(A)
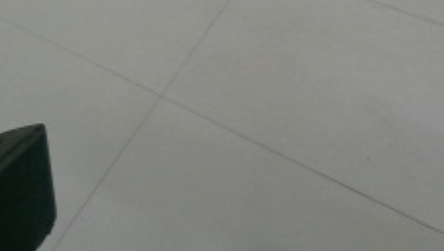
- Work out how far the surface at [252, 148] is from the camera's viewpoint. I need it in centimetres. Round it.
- 18 cm
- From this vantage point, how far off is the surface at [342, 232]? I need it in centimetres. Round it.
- 17 cm
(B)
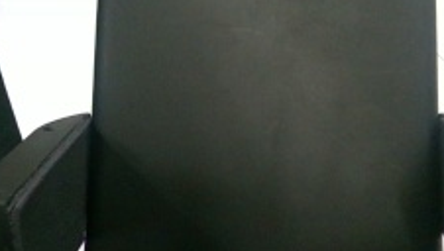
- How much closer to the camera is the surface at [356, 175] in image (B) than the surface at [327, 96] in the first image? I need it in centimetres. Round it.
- 11 cm
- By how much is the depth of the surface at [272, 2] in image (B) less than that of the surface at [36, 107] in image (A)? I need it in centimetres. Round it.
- 12 cm
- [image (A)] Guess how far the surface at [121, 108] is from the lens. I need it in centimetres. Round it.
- 20 cm
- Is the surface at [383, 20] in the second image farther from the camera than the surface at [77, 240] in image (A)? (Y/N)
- N
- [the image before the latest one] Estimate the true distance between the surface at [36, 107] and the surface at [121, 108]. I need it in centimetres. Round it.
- 4 cm
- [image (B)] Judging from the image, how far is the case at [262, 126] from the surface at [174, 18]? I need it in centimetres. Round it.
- 3 cm
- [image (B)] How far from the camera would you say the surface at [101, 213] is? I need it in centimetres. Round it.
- 8 cm
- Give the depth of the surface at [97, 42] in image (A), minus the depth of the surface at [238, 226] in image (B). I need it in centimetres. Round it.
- 13 cm
